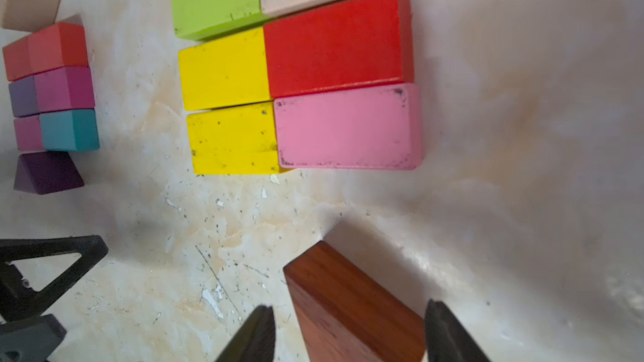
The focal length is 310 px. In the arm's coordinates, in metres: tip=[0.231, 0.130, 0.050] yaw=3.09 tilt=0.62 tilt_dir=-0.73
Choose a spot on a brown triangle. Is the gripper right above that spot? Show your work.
Brown triangle: pixel (351, 319)
Going straight down, the gripper lands at: (397, 264)
Gap right in the picture: about -0.008 m
Gap up in the picture: about -0.011 m
Picture right, in the arm's axes = (cos(yaw), sin(yaw)) = (cos(3.09), sin(3.09)) = (-0.999, 0.052)
Picture up, in the arm's axes = (-sin(yaw), cos(yaw)) = (-0.052, -0.999)
Move = gap right * picture right + gap up * picture up = -0.008 * (-0.999, 0.052) + (-0.011) * (-0.052, -0.999) = (0.009, 0.011) m
Target = tip + move = (0.231, 0.130) + (0.009, 0.011) = (0.240, 0.141) m
Length of the move = sqrt(0.009^2 + 0.011^2) = 0.014 m
Lined up (within 0.02 m)? 0.014 < 0.02, so yes
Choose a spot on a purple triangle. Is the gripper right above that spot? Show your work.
Purple triangle: pixel (48, 172)
Going straight down, the gripper lands at: (397, 264)
Gap right in the picture: about -0.290 m
Gap up in the picture: about 0.015 m
Picture right, in the arm's axes = (cos(yaw), sin(yaw)) = (cos(3.09), sin(3.09)) = (-0.999, 0.052)
Picture up, in the arm's axes = (-sin(yaw), cos(yaw)) = (-0.052, -0.999)
Move = gap right * picture right + gap up * picture up = -0.290 * (-0.999, 0.052) + 0.015 * (-0.052, -0.999) = (0.289, -0.030) m
Target = tip + move = (0.231, 0.130) + (0.289, -0.030) = (0.520, 0.100) m
Length of the move = sqrt(0.289^2 + (-0.030)^2) = 0.291 m
Lined up (within 0.02 m)? 0.291 >= 0.02, so no
